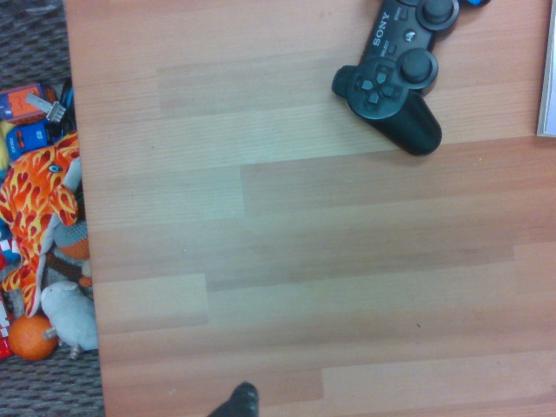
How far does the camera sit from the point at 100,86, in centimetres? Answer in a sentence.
The distance between the lens and the point at 100,86 is 43.9 centimetres.
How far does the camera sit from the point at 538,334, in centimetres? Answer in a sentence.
The distance between the lens and the point at 538,334 is 42.6 centimetres.
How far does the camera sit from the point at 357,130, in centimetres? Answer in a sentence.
The distance between the lens and the point at 357,130 is 43.2 centimetres.
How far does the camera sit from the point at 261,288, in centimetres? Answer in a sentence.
The distance between the lens and the point at 261,288 is 43.3 centimetres.
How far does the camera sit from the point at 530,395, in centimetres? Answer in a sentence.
The distance between the lens and the point at 530,395 is 42.5 centimetres.
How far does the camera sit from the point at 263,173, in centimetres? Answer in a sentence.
The distance between the lens and the point at 263,173 is 43.4 centimetres.
